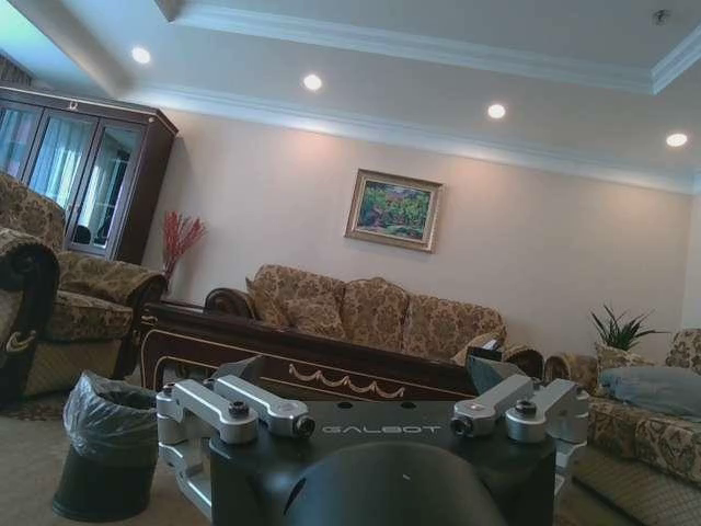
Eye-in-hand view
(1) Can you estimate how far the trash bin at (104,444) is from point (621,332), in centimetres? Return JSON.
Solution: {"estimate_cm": 344.8}
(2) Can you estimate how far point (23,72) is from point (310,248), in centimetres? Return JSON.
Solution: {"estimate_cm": 316.8}
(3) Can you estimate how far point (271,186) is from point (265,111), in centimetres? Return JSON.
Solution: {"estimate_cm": 74.1}
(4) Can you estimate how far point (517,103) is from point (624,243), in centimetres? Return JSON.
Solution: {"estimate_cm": 155.8}
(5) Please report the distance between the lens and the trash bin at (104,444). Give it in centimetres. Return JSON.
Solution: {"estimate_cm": 99.6}
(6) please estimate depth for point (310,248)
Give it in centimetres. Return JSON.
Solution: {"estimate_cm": 374.8}
